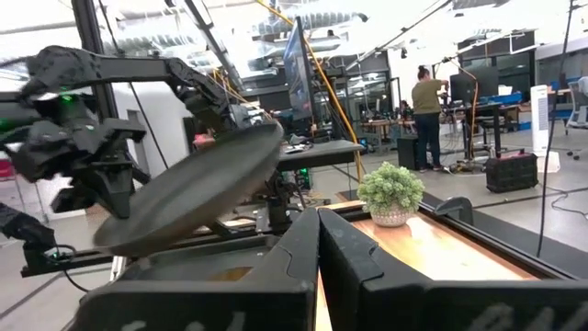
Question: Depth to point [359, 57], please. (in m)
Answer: ~5.603 m

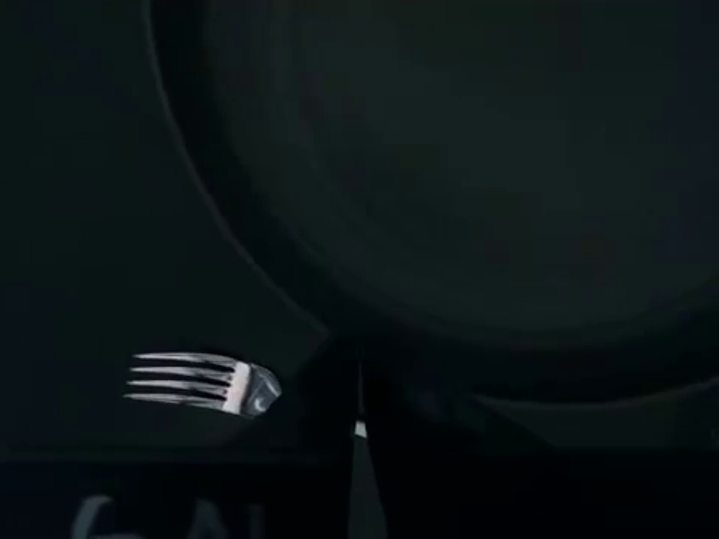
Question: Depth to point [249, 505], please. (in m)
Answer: ~0.034 m

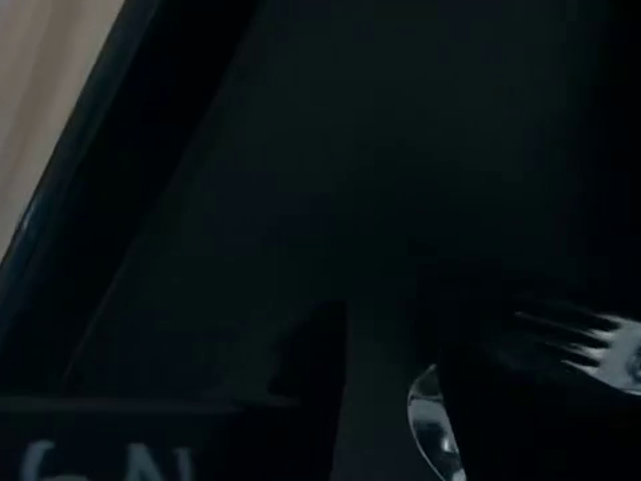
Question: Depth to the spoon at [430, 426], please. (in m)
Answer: ~0.123 m

